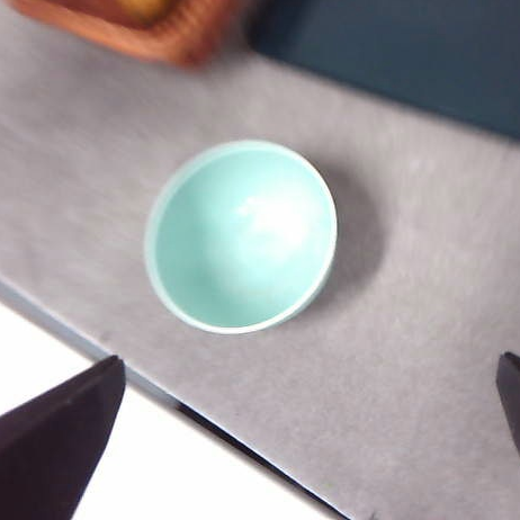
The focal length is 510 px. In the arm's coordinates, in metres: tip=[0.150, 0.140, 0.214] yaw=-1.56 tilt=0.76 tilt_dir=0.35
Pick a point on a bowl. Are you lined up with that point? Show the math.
Bowl: at (241, 236)
Spot straight below the gripper: (407, 405)
Gap right in the image ≈ -0.107 m
Gap up in the image ≈ 0.111 m
Image right, in the arm's axes = (cos(yaw), sin(yaw)) = (cos(-1.56), sin(-1.56)) = (0.011, -1.000)
Image up, in the arm's axes = (-sin(yaw), cos(yaw)) = (1.000, 0.011)
Move = gap right × image right + gap up × image up = -0.107 × (0.011, -1.000) + 0.111 × (1.000, 0.011) = (0.110, 0.108) m
New position = tip + move = (0.150, 0.140) + (0.110, 0.108) = (0.260, 0.248) m
Length of the move = √(0.110² + 0.108²) = 0.154 m
Lined up (within 0.02 m)? 0.154 ≥ 0.02, so no
